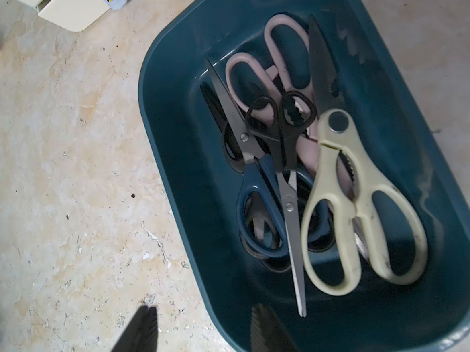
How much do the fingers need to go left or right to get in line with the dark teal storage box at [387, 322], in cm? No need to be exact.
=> right: 12
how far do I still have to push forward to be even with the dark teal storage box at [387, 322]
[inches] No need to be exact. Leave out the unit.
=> 2
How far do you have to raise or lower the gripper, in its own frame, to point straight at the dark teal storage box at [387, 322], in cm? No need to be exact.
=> down: 7
